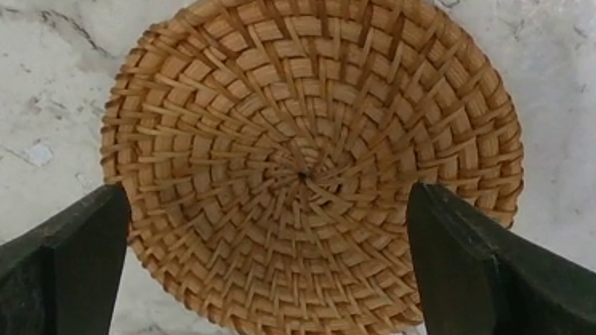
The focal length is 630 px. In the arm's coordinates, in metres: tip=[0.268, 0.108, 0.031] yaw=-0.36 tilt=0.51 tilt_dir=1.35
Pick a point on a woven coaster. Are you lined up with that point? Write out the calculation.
Woven coaster: pixel (277, 117)
Going straight down, the gripper lands at: (272, 171)
Gap right in the image ~ 0.002 m
Gap up in the image ~ 0.016 m
Image right, in the arm's axes = (cos(yaw), sin(yaw)) = (cos(-0.36), sin(-0.36)) = (0.936, -0.352)
Image up, in the arm's axes = (-sin(yaw), cos(yaw)) = (0.352, 0.936)
Move = gap right * image right + gap up * image up = 0.002 * (0.936, -0.352) + 0.016 * (0.352, 0.936) = (0.008, 0.014) m
Target = tip + move = (0.268, 0.108) + (0.008, 0.014) = (0.276, 0.122) m
Length of the move = sqrt(0.008**2 + 0.014**2) = 0.016 m
Lined up (within 0.02 m)? 0.016 < 0.02, so yes
